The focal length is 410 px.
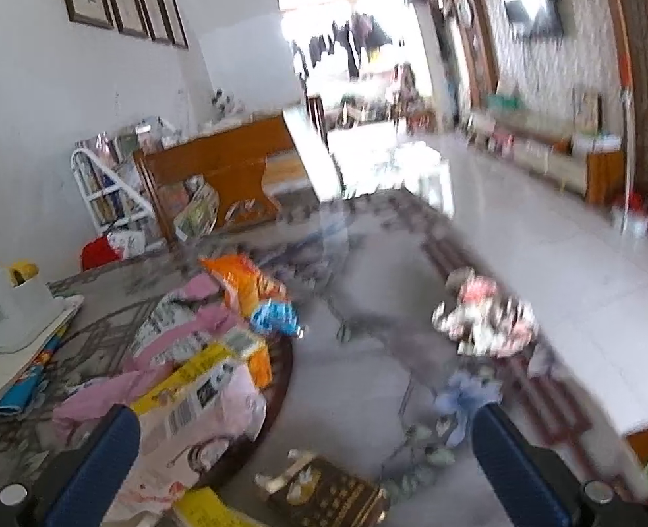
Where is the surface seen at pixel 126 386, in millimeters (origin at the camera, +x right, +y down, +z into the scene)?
(-164, 100, 298)

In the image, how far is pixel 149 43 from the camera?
1.983 meters

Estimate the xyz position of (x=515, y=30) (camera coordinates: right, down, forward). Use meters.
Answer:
(1.621, -1.987, 2.736)

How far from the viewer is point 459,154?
3.591m

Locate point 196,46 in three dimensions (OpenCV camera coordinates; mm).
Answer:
(-1090, -1936, 3096)

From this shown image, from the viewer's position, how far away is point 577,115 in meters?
2.356

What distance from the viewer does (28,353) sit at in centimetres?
47.4

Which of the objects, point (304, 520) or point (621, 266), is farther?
point (621, 266)

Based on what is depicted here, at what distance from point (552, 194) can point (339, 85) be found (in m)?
3.238

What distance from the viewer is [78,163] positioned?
1070 mm

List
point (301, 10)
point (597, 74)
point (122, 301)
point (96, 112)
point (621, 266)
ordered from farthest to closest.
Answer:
point (301, 10) → point (597, 74) → point (621, 266) → point (96, 112) → point (122, 301)

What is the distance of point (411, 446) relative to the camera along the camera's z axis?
0.860 feet

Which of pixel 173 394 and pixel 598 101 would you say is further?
pixel 598 101

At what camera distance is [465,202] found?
8.419 feet

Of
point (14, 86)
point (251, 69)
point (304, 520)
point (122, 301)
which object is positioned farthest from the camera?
point (251, 69)

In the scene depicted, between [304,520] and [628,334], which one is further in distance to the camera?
[628,334]

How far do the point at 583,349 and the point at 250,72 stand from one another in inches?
133.82

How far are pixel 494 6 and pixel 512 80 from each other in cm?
73.3

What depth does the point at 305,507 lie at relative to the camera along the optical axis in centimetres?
21.5

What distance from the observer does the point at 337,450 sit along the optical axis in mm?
275

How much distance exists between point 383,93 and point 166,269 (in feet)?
15.798

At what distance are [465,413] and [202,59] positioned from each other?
12.147ft

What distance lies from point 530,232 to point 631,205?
642mm
